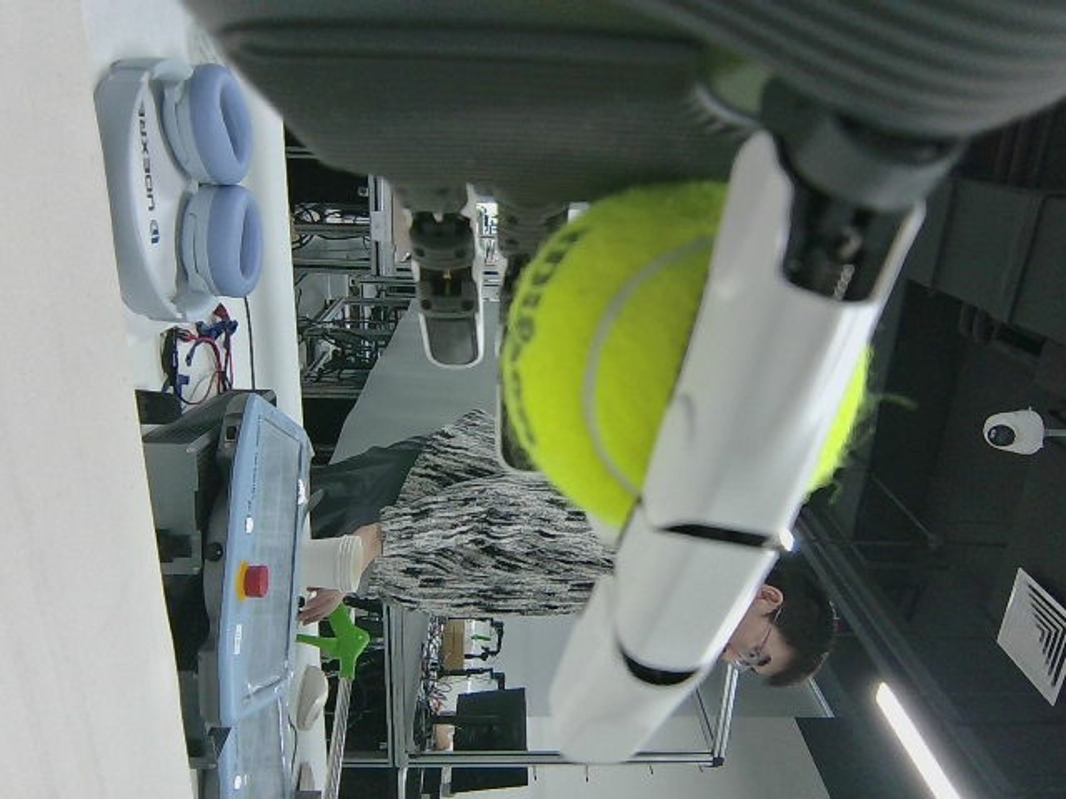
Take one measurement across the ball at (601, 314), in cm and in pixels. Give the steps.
True span ≈ 4.4 cm
Endpoints: (552, 482), (640, 186)
Span in the image = √((640 − 552)² + (482 − 186)²) = 309 px
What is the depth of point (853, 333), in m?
0.080
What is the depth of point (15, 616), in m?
0.393
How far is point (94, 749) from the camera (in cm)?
47.2
